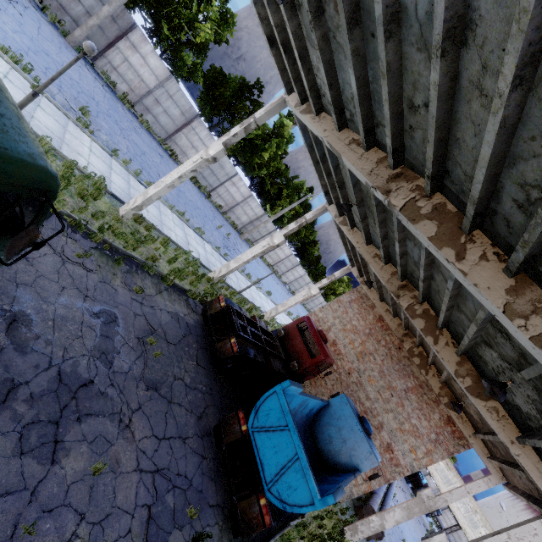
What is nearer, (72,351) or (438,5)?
(438,5)

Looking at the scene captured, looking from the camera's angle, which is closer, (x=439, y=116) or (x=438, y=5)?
(x=438, y=5)

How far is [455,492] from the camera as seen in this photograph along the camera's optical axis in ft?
41.0

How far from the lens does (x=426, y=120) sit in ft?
15.6

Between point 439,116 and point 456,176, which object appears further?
point 456,176

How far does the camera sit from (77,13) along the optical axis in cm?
1522

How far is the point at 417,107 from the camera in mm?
4762

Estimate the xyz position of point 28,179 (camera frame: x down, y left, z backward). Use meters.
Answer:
(-0.90, 2.39, -2.67)

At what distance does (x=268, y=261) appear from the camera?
37.3 m

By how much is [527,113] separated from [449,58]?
121cm

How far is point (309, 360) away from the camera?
14875mm

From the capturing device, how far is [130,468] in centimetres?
580

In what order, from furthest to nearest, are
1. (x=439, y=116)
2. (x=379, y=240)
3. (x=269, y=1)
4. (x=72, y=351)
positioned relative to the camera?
(x=379, y=240) → (x=269, y=1) → (x=72, y=351) → (x=439, y=116)

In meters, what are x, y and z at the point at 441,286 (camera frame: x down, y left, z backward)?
(0.47, -5.15, -8.18)

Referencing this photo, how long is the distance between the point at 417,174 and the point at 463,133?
1849mm

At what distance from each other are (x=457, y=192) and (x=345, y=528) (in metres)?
16.5

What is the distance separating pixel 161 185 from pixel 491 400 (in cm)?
1322

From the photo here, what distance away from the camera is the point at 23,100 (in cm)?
760

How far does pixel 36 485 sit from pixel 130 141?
16.7m

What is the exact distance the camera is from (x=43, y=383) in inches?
204

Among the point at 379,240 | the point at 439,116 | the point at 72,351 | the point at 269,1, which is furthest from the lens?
the point at 379,240

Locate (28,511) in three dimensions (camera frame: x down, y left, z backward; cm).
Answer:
(360, 364, -406)

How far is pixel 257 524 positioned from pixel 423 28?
34.4 ft
